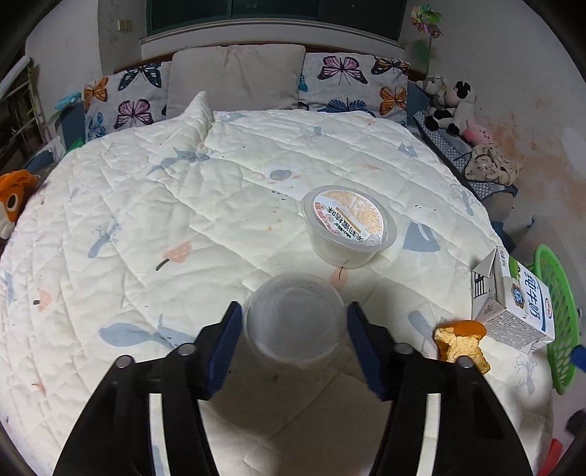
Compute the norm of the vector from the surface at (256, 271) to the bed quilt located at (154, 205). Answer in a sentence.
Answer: It's about 12.1 centimetres.
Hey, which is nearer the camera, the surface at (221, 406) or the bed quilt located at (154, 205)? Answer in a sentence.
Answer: That would be the surface at (221, 406).
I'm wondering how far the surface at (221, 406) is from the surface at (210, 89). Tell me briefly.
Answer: Estimated: 100.0 centimetres.
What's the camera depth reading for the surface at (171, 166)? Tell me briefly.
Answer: Looks like 21.1 centimetres.
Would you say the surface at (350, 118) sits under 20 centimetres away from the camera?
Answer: No.
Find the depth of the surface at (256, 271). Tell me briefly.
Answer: Depth: 15.6 centimetres.
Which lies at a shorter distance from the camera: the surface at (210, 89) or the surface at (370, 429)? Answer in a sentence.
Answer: The surface at (370, 429) is nearer.
